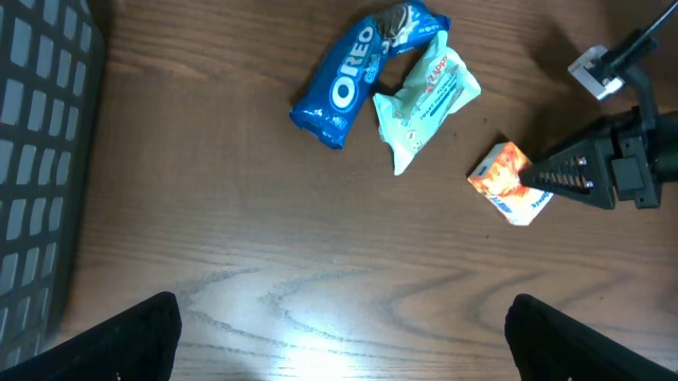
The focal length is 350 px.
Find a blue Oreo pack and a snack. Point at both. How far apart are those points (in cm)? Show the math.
Blue Oreo pack: at (398, 30), depth ~ 31.8 cm
Snack: at (441, 86), depth ~ 32.0 cm
Gap in the image plane ~ 6.5 cm
Depth gap = 32.0 - 31.8 = 0.2 cm
Distance = sqrt(gap in the image plane**2 + depth gap**2) = sqrt(6.5**2 + 0.2**2) = 6.5 cm
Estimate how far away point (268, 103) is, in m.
0.343
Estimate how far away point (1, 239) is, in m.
0.209
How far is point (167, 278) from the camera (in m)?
0.329
